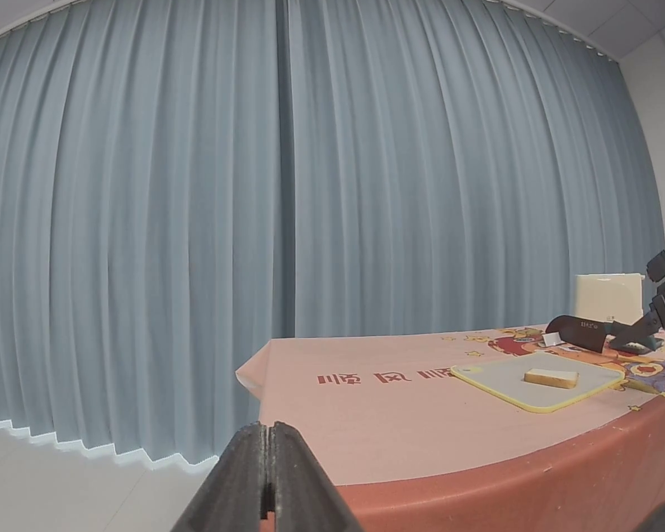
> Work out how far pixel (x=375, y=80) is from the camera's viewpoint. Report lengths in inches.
52.5 inches
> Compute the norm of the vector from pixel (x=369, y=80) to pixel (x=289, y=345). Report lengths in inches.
52.5 inches
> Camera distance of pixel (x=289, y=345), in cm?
65.0 centimetres
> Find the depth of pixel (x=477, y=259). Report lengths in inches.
55.0 inches
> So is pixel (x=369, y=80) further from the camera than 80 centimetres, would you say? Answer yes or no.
yes
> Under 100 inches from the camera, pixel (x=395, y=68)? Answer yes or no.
yes
